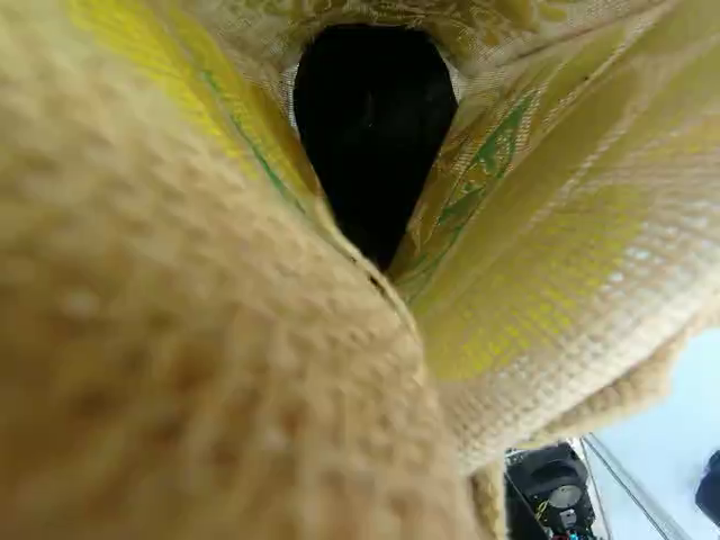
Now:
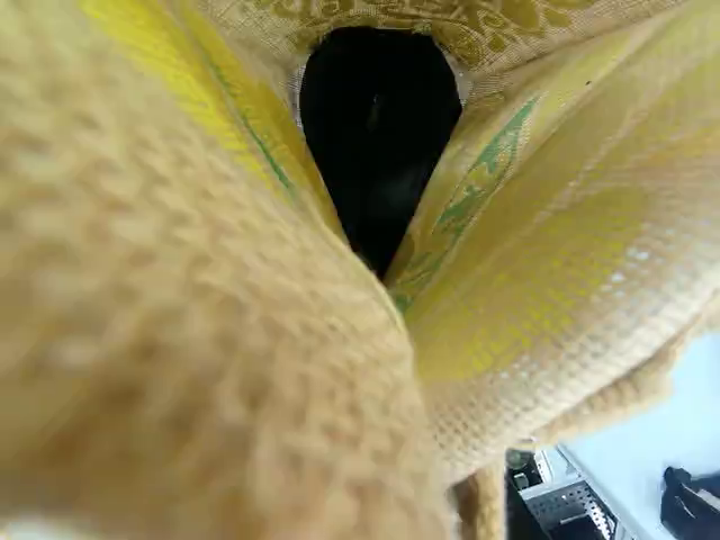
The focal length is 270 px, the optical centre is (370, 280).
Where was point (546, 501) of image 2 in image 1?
out of view
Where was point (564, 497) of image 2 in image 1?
out of view
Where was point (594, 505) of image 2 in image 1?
out of view
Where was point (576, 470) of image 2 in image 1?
out of view
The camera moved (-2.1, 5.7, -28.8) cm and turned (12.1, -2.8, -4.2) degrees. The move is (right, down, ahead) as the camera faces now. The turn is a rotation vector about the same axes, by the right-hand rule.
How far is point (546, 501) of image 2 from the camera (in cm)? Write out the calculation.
In image 1: out of view, so can't triangulate
Depth ~ 43.8 cm
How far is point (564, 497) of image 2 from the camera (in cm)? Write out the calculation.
In image 1: out of view, so can't triangulate
Depth ~ 43.2 cm
